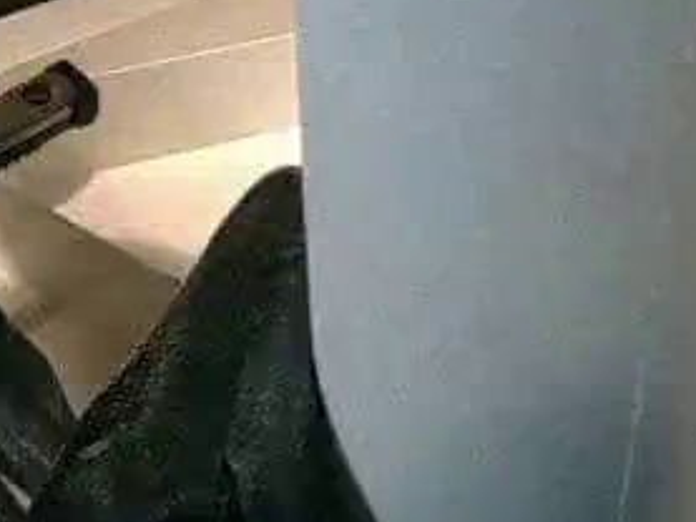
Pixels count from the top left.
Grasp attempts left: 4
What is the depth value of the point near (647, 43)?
Its depth is about 0.048 metres.
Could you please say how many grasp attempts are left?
4 grasp attempts
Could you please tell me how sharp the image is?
Rather blurry and low quality
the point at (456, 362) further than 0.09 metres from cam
No.
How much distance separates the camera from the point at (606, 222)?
Maybe 0.054 metres.
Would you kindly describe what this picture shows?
A smooth grey-blue surface with a rounded edge fills the right side, next to dark, speckled shapes that look like clothed legs above a sunlit beige floor, with a black object at the upper left.
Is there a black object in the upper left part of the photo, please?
Yes, there is a black object at the upper left.
